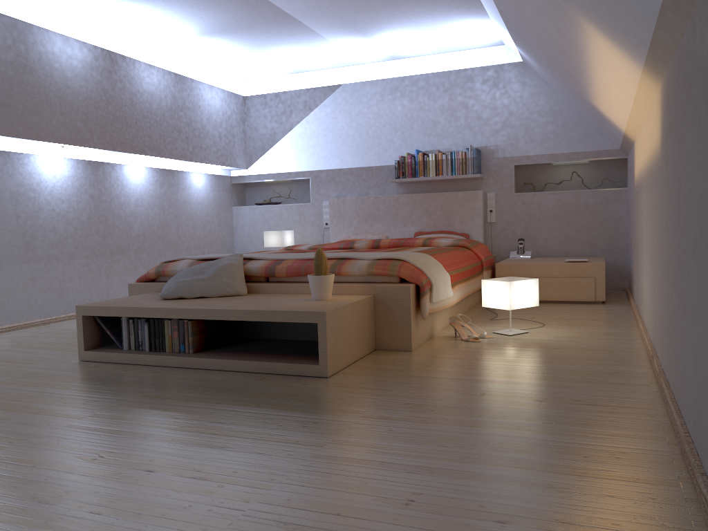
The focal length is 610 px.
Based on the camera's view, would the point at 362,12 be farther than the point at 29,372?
Yes

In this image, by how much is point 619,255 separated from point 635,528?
4.75 meters

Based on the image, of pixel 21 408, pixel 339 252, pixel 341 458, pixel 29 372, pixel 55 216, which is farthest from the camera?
pixel 55 216

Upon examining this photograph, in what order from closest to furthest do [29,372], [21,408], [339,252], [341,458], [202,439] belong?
[341,458]
[202,439]
[21,408]
[29,372]
[339,252]

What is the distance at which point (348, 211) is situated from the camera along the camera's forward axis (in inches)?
257

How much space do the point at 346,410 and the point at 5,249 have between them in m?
3.35

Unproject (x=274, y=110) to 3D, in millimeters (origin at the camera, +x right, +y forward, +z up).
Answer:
(-899, 6900, 1739)

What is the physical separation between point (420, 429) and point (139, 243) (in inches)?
172

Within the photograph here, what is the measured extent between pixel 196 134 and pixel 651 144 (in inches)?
175

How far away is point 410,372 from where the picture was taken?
9.37 ft

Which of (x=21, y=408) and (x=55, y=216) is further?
(x=55, y=216)

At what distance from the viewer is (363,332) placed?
321 centimetres

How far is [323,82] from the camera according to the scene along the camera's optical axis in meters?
6.65

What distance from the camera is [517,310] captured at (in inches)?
184

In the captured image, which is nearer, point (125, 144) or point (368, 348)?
point (368, 348)

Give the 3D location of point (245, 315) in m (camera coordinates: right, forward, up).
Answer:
(-0.52, 2.93, -0.24)

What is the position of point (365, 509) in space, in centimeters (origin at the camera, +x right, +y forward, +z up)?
(3, 149, -59)

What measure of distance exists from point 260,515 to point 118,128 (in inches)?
176

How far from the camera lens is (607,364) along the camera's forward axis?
9.47ft

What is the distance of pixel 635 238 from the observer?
4.45m

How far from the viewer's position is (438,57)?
6172 mm

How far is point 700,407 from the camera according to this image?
159 centimetres

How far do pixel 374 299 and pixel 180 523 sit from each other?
2.03 meters
